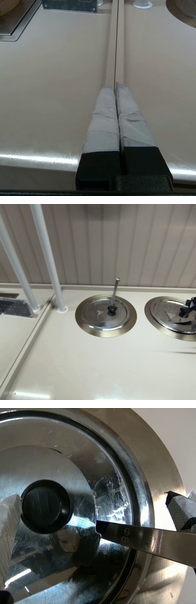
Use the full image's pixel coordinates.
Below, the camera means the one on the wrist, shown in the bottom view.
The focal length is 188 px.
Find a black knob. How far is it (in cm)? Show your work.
Position in the image: (46, 505)
Edge pixels: (46, 533), (47, 480)
Apparent size = sqrt((47 - 46)^2 + (533 - 480)^2) = 53 px
Actual size ≈ 4.4 cm
Distance = focal length * actual size / apparent size = 188 * 4.4 / 53 = 15.6 cm
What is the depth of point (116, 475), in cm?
17.6
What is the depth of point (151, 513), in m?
0.165
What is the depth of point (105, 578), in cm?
16.4
